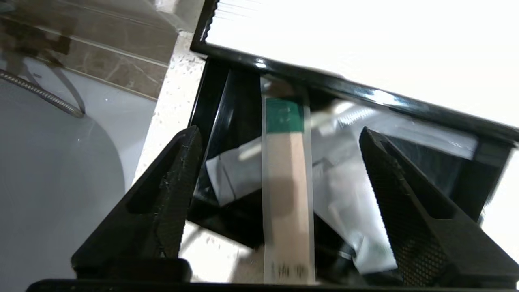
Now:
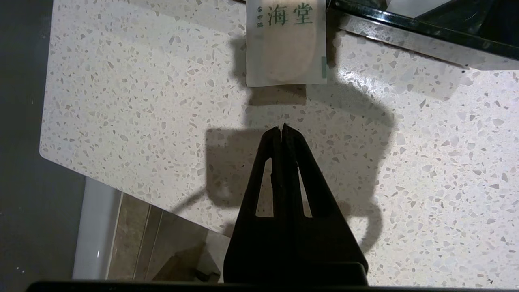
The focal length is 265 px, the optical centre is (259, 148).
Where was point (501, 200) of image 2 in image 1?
out of view
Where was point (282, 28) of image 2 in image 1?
[288, 278]
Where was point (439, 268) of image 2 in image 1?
out of view
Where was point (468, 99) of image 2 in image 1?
out of view
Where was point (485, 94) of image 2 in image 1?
out of view
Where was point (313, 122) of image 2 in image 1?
out of view
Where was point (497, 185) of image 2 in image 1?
out of view
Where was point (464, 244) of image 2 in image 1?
out of view
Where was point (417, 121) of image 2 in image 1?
out of view
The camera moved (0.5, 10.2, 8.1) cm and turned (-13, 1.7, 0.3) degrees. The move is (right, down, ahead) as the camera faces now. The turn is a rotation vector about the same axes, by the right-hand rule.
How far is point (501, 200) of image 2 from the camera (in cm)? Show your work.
In image 1: out of view, so can't triangulate
Depth ≈ 15.8 cm
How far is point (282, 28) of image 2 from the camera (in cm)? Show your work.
In image 1: (288, 278)
Lens distortion: small
Without the rotation = (288, 278) rotated by (13, -1.7, -0.3) degrees = (279, 209)
Disparity in y = 209 − 28 = 181 px
Pixels from centre = 209 − 148 = 61 px
Depth = (focal length × move down − pixels from centre × move ahead) / disparity = (265 × 10.2 − 61 × 8.1) / 181 = (2703 − 494.1) / 181 = 2208.9 / 181 = 12.2 cm
